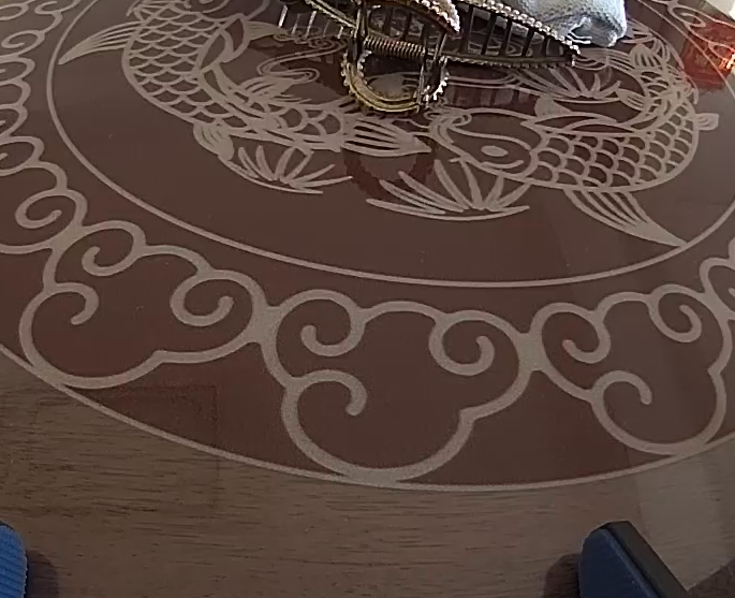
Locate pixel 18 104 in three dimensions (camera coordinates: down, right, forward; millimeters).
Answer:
(-66, -113, 189)

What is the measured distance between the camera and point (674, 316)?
0.511 ft

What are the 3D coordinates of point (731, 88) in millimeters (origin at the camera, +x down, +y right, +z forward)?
(-88, 152, 234)

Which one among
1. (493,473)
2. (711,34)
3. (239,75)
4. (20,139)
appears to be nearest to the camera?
(493,473)

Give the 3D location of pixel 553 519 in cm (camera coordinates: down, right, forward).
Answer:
(4.2, 3.7, 12.1)

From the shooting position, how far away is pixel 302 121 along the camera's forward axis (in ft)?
0.618

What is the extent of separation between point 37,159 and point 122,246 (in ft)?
0.162

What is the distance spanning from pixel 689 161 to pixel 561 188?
56 millimetres

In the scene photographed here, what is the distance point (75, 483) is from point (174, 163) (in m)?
0.093

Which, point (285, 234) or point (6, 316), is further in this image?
point (285, 234)

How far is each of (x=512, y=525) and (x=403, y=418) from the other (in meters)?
0.031

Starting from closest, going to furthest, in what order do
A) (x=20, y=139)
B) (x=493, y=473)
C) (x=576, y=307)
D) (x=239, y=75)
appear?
(x=493, y=473)
(x=576, y=307)
(x=20, y=139)
(x=239, y=75)

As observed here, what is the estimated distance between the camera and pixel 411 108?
0.194 meters

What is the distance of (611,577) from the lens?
99 mm

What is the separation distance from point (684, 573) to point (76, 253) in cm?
15.6

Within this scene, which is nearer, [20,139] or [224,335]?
[224,335]

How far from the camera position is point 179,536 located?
112mm

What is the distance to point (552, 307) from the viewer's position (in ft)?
0.502

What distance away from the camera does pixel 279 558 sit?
4.40 inches

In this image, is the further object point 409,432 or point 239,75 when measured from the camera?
point 239,75

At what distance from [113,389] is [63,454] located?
0.018 metres

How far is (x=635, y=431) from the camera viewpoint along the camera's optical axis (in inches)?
5.29

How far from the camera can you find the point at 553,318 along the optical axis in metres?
0.151
